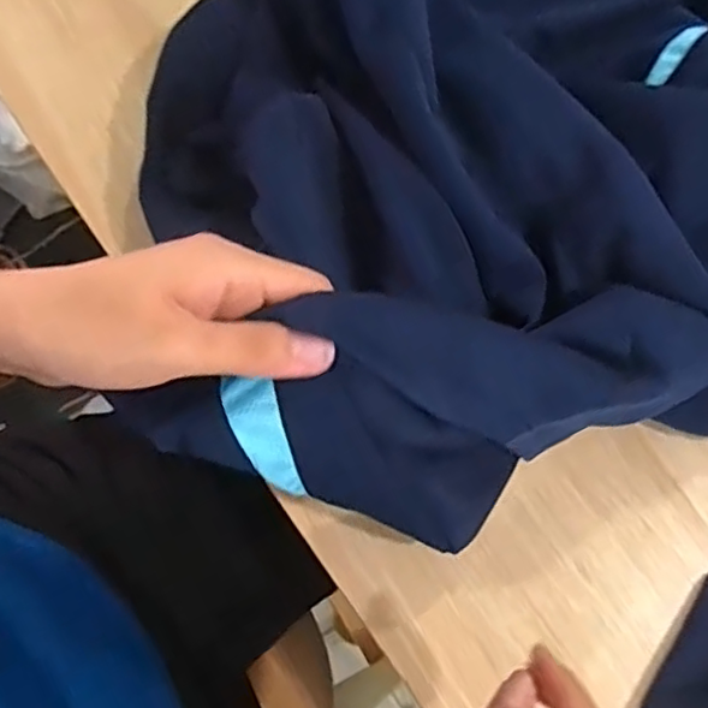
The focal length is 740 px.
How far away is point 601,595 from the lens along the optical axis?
0.380m

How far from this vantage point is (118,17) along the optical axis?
474mm

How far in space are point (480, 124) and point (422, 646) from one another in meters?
0.269

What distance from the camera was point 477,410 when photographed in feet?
1.011

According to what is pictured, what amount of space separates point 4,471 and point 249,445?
10.38 inches

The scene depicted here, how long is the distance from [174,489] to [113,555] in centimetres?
5.7

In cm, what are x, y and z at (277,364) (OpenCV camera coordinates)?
(-2.6, 0.6, 26.5)

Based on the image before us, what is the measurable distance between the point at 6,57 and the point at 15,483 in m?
0.264

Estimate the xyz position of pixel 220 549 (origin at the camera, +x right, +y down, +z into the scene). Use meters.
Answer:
(-0.089, 0.136, 0.499)

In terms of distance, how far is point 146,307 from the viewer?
10.04 inches

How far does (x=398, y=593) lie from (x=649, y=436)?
16.2 centimetres

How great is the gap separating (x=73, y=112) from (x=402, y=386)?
0.302 meters

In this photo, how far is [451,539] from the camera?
35.3cm

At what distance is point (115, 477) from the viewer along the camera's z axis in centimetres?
49.3

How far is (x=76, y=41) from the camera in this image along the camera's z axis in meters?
0.477

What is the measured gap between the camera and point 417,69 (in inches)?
14.93

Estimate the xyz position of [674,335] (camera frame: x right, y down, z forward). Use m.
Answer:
(0.144, -0.006, 0.326)

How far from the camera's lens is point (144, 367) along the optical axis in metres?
0.260
